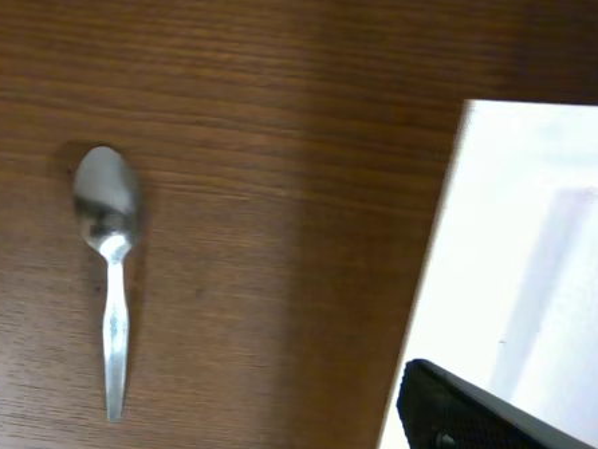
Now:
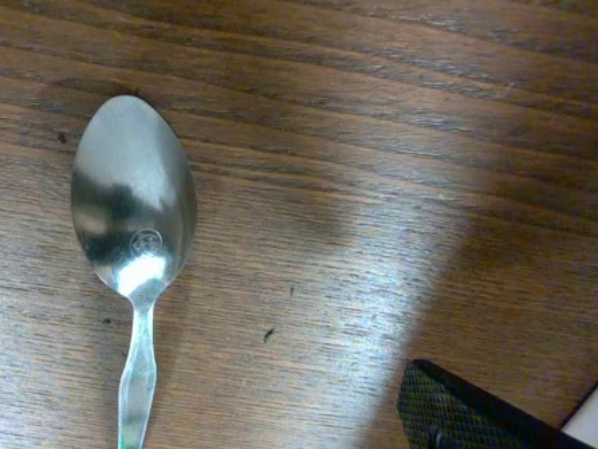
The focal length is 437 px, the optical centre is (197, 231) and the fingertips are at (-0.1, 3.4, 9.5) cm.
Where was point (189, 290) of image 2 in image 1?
[146, 263]
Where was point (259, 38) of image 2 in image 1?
[168, 114]
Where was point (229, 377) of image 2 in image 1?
[178, 328]
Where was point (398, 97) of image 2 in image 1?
[244, 139]
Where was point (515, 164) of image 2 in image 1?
[318, 173]
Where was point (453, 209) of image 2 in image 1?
[291, 201]
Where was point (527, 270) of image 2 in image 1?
[345, 238]
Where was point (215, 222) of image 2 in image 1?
[157, 217]
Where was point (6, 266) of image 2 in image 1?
[34, 253]
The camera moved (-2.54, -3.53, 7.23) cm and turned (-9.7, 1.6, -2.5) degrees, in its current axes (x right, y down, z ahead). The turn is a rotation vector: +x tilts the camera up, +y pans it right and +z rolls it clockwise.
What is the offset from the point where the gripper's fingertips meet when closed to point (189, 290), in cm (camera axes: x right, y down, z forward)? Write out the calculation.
Same point in image 1: (146, 263)
Lens distortion: small
Without the rotation = (146, 263) rotated by (9.7, -1.6, 2.5) degrees = (134, 186)
Disparity in y = 186 - 290 = -104 px
Pixels from centre = 186 - 231 = -45 px
Depth = (focal length × move down - pixels from centre × move ahead) / disparity = (437 × (-3.53) - (-45) × 7.23) / (-104) = (-1542.61 - (-325.35)) / (-104) = -1217.26 / (-104) = 11.7 cm
Right of the camera = (x - centre x) × depth / focal length = (189 - 197) × 11.7 / 437 = -0.2 cm
Down from the camera = (y - centre y) × depth / focal length = (290 - 231) × 11.7 / 437 = 1.6 cm
From the fingertips = (right, down, depth) - fingertips = (-0.2, 1.6, 11.7) - (-0.1, 3.4, 9.5) = (-0.1, -1.8, 2.2) cm
Would closing now pinch that exact spot? no
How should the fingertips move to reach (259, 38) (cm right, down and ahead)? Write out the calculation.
Same point in image 1: (168, 114)
Lens distortion: small
Without the rotation = (168, 114) rotated by (9.7, -1.6, 2.5) degrees = (161, 28)
Disparity in x = 161 - 259 = -98 px
Pixels from centre = 161 - 197 = -36 px
Depth = (focal length × move right - pixels from centre × move ahead) / disparity = (437 × (-2.54) - (-36) × 7.23) / (-98) = (-1109.98 - (-260.28)) / (-98) = -849.7 / (-98) = 8.7 cm
Right of the camera = (x - centre x) × depth / focal length = (259 - 197) × 8.7 / 437 = 1.2 cm
Down from the camera = (y - centre y) × depth / focal length = (38 - 231) × 8.7 / 437 = -3.8 cm
From the fingertips = (right, down, depth) - fingertips = (1.2, -3.8, 8.7) - (-0.1, 3.4, 9.5) = (1.3, -7.2, -0.8) cm
Would closing now pinch that exact spot? no
